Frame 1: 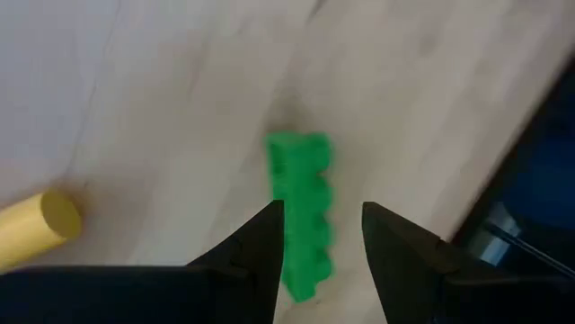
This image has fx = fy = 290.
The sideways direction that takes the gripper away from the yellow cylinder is right.
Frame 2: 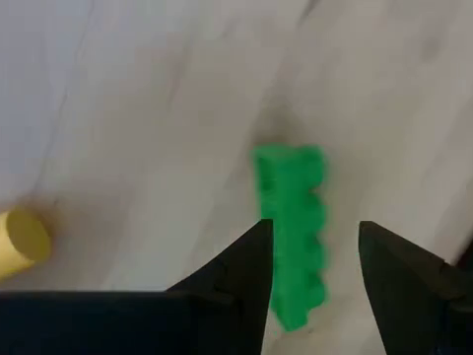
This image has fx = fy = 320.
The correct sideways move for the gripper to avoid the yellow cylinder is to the right.
